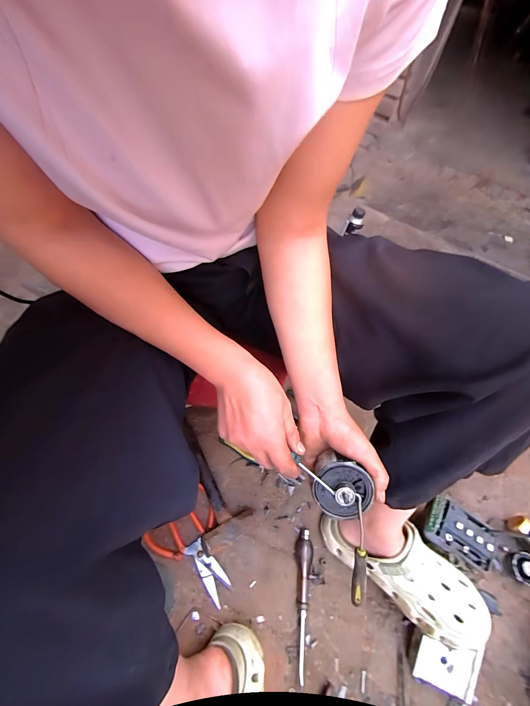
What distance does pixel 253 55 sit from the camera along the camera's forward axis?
13.0 centimetres

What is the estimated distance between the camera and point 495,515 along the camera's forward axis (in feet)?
2.056

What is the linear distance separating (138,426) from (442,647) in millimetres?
597

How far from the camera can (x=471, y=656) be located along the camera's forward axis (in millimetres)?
455

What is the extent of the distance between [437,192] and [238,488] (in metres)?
1.461

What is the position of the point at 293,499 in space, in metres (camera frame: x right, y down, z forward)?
(0.057, 0.298, 0.598)

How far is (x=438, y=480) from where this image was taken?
36.1cm

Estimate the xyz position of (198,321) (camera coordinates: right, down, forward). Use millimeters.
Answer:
(-71, -34, 314)

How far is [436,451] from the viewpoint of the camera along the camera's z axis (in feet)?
1.115

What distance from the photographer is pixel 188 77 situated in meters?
0.141

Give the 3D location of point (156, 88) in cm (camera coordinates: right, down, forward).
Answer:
(-5.6, -13.6, 15.1)

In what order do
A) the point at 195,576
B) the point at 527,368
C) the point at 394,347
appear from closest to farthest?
1. the point at 527,368
2. the point at 394,347
3. the point at 195,576

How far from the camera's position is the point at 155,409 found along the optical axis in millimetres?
270

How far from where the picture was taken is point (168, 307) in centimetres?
29.9

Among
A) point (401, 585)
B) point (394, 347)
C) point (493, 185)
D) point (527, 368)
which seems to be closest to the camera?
point (527, 368)

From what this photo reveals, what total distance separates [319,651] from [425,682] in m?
0.170

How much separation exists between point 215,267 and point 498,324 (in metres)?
0.290

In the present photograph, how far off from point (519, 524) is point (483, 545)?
0.158 m

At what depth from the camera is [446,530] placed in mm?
527

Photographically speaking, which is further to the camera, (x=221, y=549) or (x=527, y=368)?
(x=221, y=549)

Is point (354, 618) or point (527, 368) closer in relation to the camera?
point (527, 368)

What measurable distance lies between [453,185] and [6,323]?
1.704m

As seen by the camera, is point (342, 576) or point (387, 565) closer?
point (387, 565)
